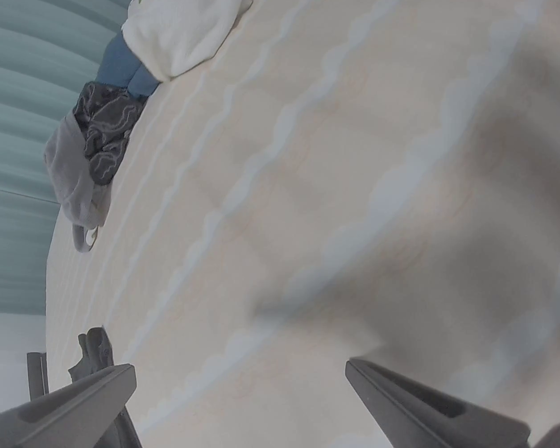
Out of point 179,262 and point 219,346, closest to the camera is point 219,346.
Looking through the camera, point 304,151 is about 13.0 centimetres away.
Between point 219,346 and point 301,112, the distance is 15.3 centimetres.
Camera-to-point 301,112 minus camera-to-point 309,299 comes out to 2.9 centimetres.
